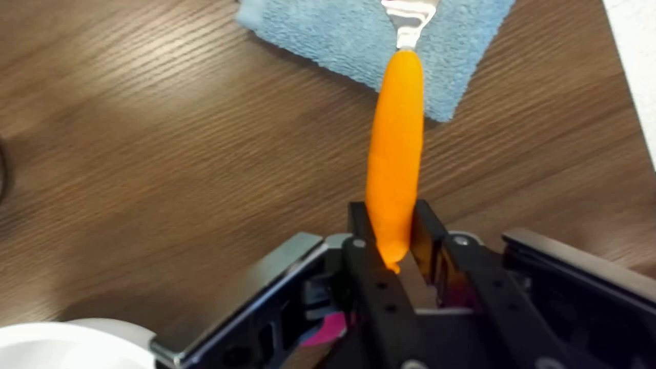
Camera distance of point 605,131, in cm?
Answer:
27 cm
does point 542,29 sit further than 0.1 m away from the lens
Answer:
yes
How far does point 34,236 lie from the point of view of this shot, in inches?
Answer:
11 in
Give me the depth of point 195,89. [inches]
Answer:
10 in
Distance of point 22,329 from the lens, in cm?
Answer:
25 cm
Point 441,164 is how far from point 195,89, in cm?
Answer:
18 cm
